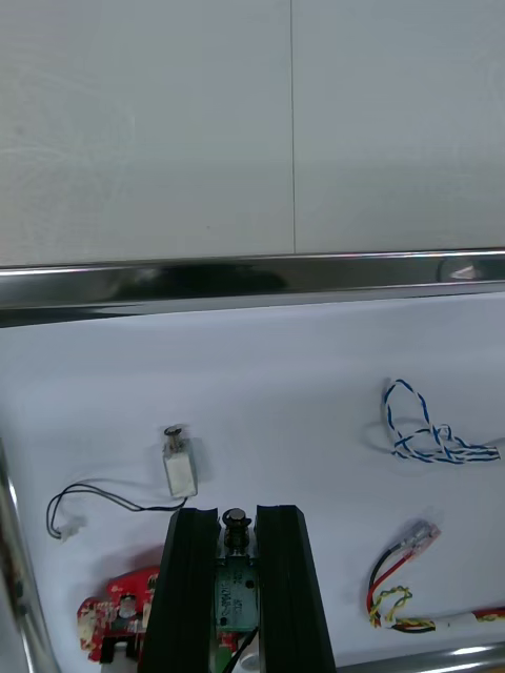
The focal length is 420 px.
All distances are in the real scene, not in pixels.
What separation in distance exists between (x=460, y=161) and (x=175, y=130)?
4.15 inches

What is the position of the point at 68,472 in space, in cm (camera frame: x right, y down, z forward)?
(-7.2, 6.1, 17.0)

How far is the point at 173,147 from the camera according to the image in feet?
0.462

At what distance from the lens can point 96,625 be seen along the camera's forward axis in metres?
0.181

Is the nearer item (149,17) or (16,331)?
(149,17)

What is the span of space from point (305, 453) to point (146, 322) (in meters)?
0.090

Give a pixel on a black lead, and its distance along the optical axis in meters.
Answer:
(106, 494), 0.176 meters

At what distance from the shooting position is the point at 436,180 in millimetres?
155

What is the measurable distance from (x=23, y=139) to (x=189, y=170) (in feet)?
0.181

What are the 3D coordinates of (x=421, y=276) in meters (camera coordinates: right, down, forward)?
(0.058, -0.016, 0.135)

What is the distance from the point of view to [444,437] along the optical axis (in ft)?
0.617

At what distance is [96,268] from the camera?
12.3 centimetres

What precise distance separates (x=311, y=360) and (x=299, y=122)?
8.9cm

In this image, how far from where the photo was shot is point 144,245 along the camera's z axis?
14.9cm

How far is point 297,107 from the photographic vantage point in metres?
0.142

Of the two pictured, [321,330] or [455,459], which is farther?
[455,459]

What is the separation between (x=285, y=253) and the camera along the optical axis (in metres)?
0.155
